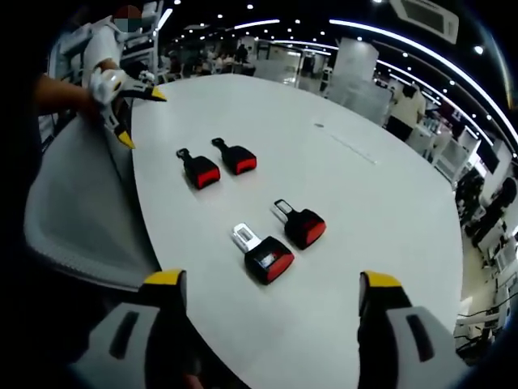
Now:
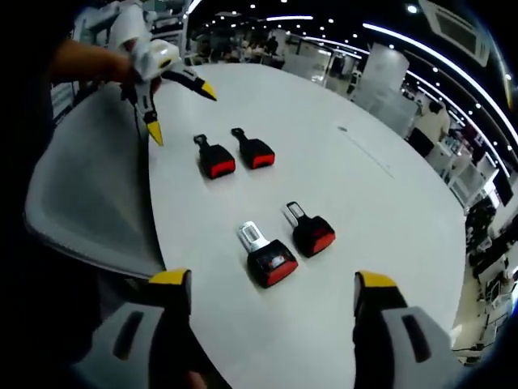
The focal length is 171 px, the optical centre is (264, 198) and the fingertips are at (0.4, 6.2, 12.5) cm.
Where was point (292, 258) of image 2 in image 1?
[288, 251]
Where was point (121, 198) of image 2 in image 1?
[114, 219]
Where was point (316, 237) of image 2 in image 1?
[307, 228]
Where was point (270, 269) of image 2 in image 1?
[268, 265]
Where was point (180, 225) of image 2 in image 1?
[174, 236]
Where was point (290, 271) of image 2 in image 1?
[287, 265]
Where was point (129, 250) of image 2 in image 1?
[128, 266]
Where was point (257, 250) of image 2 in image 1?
[252, 249]
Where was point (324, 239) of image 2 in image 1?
[316, 229]
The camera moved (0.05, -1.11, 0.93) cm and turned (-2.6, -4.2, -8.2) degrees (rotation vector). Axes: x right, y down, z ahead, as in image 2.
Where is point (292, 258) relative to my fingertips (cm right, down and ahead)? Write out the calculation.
Same point in image 1: (288, 251)
Lens distortion: too large to triangulate
Depth ~ 19.5 cm
Right of the camera ~ 3.3 cm
Down from the camera ~ 7.2 cm
Offset = (right, down, depth) - fingertips = (3.3, 7.2, 19.5) - (0.4, 6.2, 12.5) = (2.9, 1.0, 7.0) cm
Between the fingers? no
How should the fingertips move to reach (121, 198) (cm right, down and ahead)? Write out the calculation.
Same point in image 1: (114, 219)
Lens distortion: too large to triangulate
Depth ~ 18.3 cm
Right of the camera ~ -20.8 cm
Down from the camera ~ 0.0 cm
Offset = (right, down, depth) - fingertips = (-20.8, 0.0, 18.3) - (0.4, 6.2, 12.5) = (-21.2, -6.2, 5.8) cm
Between the fingers? no
